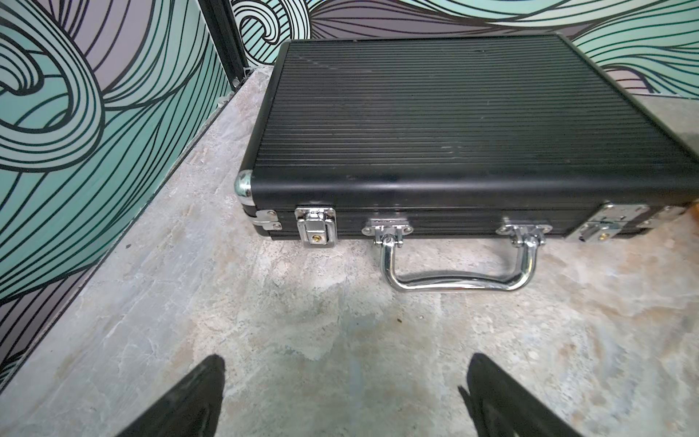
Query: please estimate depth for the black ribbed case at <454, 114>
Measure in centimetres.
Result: 19 centimetres
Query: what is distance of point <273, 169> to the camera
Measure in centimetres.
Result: 16 centimetres
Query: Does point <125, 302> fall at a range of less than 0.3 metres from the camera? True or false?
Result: True
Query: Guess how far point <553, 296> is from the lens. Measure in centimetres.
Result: 17 centimetres
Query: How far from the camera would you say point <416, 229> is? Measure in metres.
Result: 0.18 metres
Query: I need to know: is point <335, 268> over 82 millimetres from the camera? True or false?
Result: True
